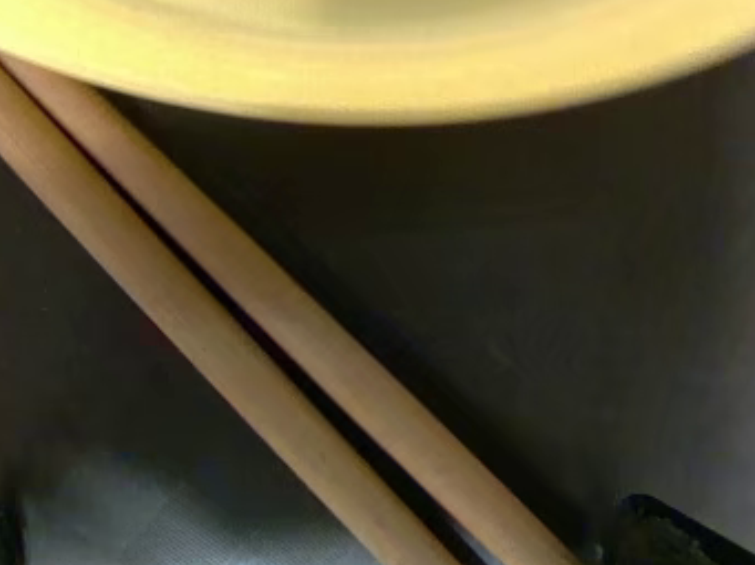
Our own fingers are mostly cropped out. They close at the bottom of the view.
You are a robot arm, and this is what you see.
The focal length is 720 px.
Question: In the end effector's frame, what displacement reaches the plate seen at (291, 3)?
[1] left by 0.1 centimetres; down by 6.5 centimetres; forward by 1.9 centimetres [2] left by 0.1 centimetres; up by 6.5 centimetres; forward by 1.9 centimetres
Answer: 2

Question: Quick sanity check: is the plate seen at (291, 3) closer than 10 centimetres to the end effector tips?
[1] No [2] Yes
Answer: 2

